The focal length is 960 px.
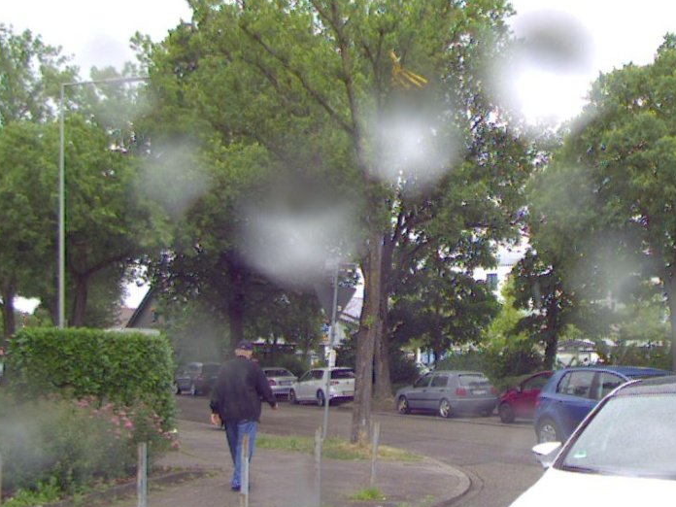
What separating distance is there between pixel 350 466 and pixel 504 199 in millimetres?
20823

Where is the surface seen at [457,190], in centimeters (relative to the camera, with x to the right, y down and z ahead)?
(362, -176, 2882)

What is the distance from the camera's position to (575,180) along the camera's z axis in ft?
66.4

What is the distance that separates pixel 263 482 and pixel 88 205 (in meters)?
19.8

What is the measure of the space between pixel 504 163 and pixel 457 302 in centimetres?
617

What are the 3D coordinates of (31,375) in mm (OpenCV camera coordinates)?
(-4585, 1781, 14554)

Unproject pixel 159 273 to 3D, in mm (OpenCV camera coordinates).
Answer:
(-8359, 962, 45863)

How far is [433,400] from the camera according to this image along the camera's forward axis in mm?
29148

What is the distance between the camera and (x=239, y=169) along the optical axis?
61.0 feet

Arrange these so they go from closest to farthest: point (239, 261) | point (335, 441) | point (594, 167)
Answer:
point (335, 441) → point (594, 167) → point (239, 261)

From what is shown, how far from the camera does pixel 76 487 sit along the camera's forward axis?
9.66 m

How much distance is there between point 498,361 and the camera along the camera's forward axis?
122 feet

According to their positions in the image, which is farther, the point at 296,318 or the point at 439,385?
the point at 296,318

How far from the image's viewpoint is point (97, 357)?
15026 millimetres

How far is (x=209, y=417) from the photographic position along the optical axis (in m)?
11.0

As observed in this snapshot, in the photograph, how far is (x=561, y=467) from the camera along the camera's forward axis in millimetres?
4831

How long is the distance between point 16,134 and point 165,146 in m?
6.09

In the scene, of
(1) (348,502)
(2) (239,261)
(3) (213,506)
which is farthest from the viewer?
(2) (239,261)

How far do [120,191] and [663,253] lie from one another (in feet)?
53.0

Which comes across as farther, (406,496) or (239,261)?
(239,261)

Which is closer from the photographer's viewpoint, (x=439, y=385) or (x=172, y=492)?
(x=172, y=492)

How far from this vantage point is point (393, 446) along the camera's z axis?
51.6ft

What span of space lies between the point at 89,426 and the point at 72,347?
4772mm
